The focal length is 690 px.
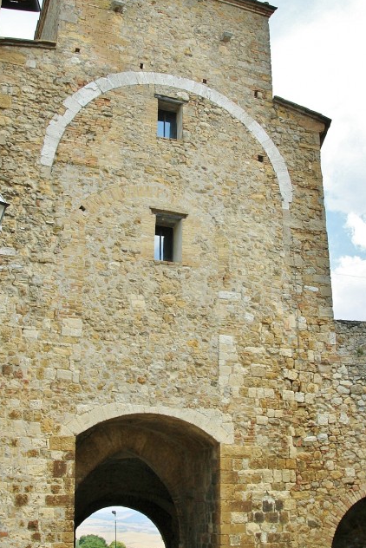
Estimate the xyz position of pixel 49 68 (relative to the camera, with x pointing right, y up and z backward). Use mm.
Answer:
(-1979, 3066, -10298)

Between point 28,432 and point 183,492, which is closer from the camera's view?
point 28,432

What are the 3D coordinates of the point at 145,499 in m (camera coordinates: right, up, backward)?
(-0.73, -4.39, -13.34)

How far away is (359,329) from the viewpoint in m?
11.1

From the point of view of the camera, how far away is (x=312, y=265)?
11.0 m

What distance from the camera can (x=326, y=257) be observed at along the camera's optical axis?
11.1 m

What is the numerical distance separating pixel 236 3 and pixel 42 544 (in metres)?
9.36

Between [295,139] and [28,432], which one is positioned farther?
[295,139]

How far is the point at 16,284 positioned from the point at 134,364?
188 cm

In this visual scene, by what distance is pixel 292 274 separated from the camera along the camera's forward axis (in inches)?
424

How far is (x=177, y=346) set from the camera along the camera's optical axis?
9.56 m

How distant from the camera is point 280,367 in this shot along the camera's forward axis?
10.1 meters

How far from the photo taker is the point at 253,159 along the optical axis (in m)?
11.2

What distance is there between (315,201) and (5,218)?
5.08 metres

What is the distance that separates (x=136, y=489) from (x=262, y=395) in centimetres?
461

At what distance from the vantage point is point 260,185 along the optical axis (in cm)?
1109

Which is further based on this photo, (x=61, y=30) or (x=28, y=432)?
(x=61, y=30)

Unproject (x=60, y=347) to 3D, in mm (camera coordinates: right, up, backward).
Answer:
(-1596, -954, -8955)

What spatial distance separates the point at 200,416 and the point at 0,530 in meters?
2.92

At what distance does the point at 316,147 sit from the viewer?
1188 centimetres

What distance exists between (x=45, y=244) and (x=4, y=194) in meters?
0.88
